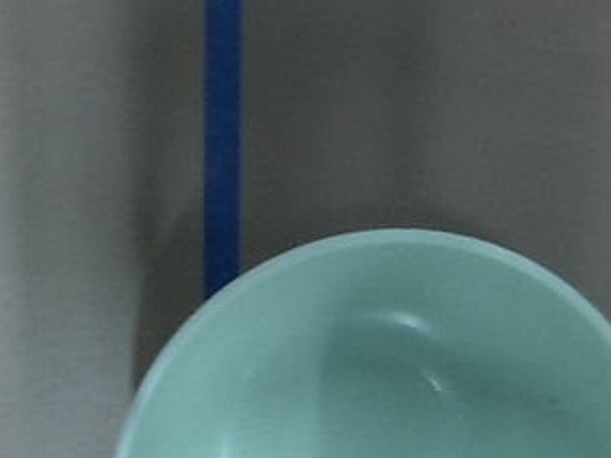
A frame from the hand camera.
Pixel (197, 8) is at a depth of 25.2 centimeters.
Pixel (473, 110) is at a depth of 26.3 centimeters.
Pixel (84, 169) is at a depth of 25.2 centimeters.
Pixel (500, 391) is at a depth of 25.4 centimeters.
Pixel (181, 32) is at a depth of 25.2 centimeters.
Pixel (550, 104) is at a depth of 26.5 centimeters.
